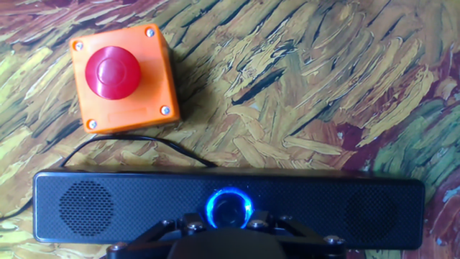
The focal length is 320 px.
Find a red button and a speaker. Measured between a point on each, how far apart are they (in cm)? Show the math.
Red button: at (112, 71), depth ≈ 23.6 cm
Speaker: at (99, 204), depth ≈ 26.5 cm
Difference in the image plane ≈ 10.5 cm
Depth difference = 26.5 - 23.6 = 2.9 cm
Straight-line distance = √(difference in the image plane² + depth difference²) = √(10.5² + 2.9²) = 10.9 cm
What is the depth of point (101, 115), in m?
0.26
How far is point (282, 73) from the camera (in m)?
0.33
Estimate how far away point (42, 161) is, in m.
0.32
